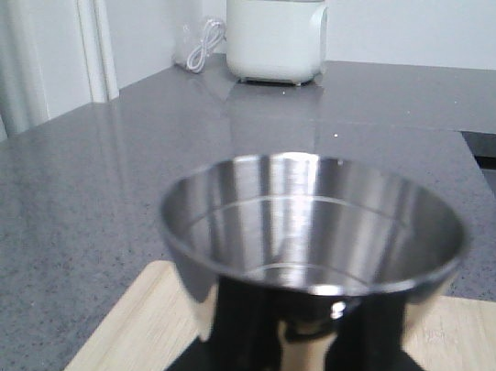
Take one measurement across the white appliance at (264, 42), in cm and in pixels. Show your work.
Physical size ~ 19.9 cm
Opposite edges: (226, 42), (325, 42)
Size in pixels = 325 - 226 = 99 px
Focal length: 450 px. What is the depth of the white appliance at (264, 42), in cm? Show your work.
Distance from the camera = focal length * physical size / size in pixels = 450 * 19.9 / 99 = 90.5 cm
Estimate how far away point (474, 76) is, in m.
1.115
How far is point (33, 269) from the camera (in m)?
0.350
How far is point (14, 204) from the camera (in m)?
0.441
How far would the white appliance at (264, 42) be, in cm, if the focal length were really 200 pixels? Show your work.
Distance from the camera = focal length * physical size / size in pixels = 200 * 19.9 / 99 = 40.2 cm
